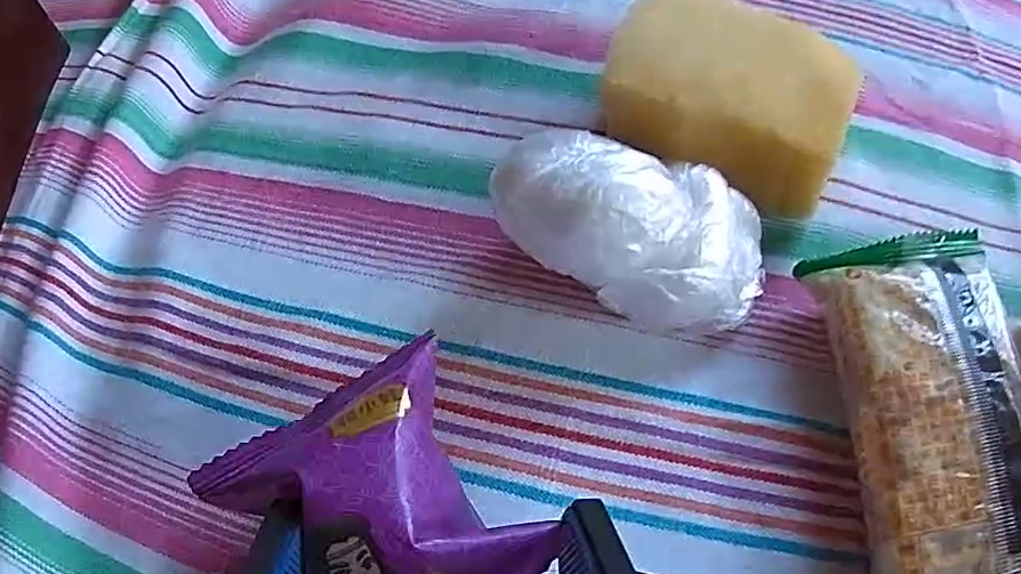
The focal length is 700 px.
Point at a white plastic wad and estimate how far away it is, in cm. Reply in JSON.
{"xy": [619, 225], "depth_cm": 14.1}
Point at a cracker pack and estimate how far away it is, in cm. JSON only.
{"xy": [939, 444], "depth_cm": 12.0}
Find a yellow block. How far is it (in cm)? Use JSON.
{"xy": [731, 108], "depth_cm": 15.6}
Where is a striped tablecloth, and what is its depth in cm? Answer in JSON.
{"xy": [336, 13], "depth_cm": 23.6}
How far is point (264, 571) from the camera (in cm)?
9.0
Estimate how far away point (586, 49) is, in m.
0.216
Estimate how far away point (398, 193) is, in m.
0.197
